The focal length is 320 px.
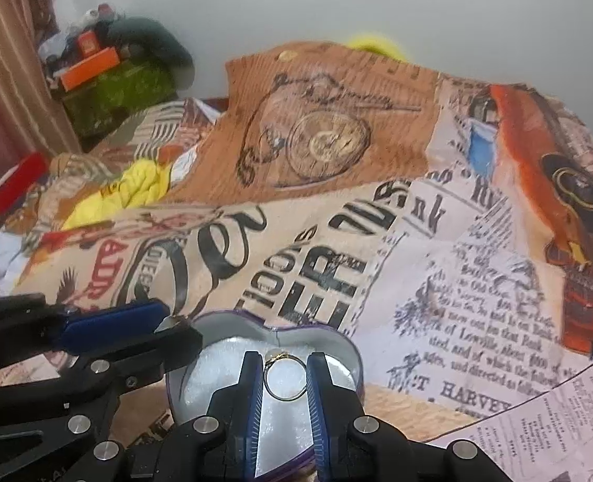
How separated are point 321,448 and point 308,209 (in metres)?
0.24

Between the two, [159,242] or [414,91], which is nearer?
[159,242]

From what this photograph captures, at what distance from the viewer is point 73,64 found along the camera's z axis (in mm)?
1072

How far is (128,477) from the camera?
52mm

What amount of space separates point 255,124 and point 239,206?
15.9 cm

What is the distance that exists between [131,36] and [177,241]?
56.94 inches

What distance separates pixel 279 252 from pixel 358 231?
6.2cm

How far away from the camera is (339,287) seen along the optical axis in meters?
0.22

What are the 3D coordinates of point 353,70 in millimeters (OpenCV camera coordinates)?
(101, -302, 508)

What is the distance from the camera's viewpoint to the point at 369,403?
0.16m

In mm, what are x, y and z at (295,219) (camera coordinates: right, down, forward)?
(0, -19, 289)

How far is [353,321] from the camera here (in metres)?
0.20

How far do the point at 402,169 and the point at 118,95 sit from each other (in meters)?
1.42

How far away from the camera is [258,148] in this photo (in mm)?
489

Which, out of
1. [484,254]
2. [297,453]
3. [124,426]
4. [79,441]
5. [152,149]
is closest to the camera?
[79,441]

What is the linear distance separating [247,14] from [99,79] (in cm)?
70.9

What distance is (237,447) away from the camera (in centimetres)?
6.6

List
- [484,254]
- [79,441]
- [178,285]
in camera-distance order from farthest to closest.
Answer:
1. [178,285]
2. [484,254]
3. [79,441]

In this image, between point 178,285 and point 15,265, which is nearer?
point 178,285

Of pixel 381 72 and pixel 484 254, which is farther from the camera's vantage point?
pixel 381 72

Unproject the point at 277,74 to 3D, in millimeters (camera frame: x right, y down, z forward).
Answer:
(-29, -292, 512)

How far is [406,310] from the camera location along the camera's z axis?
0.20 meters

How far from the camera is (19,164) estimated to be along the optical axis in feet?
2.75
